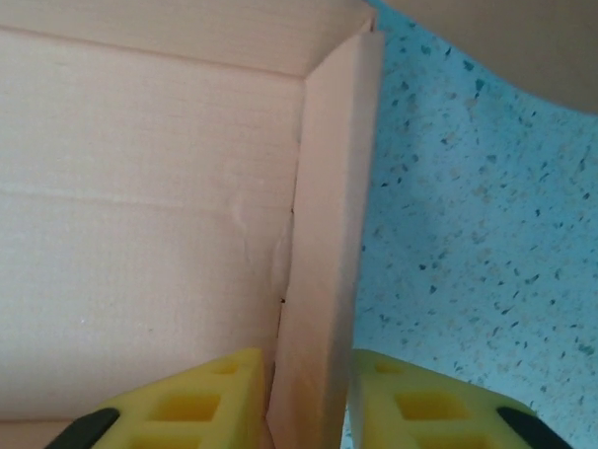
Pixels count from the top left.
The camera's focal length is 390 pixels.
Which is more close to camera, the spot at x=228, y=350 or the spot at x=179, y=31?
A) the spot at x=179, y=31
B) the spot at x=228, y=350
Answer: A
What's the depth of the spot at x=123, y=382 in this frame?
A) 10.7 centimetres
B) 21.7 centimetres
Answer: A
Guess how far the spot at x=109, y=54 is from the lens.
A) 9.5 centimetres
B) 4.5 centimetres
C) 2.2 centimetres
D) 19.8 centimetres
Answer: A
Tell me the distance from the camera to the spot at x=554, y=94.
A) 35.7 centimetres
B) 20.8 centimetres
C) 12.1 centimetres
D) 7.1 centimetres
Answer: C
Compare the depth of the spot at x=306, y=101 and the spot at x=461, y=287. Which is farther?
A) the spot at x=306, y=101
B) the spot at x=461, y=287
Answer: B
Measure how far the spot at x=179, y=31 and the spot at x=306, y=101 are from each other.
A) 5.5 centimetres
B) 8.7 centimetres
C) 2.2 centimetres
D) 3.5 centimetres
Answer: D
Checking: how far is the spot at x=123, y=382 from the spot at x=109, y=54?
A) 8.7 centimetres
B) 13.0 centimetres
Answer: A
